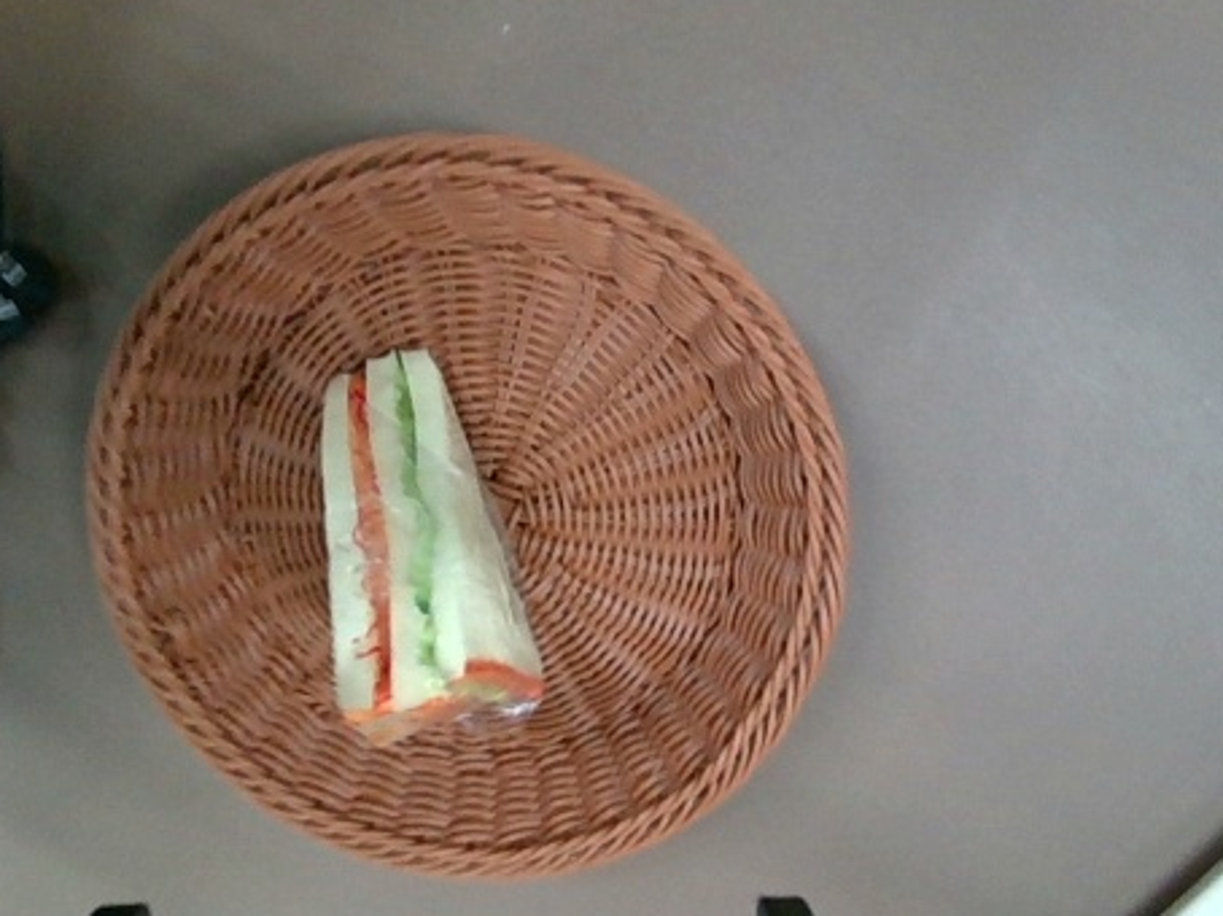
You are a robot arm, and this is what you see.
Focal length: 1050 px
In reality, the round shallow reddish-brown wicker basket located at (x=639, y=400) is 29.2 cm wide.
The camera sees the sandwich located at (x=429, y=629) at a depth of 34.4 cm.
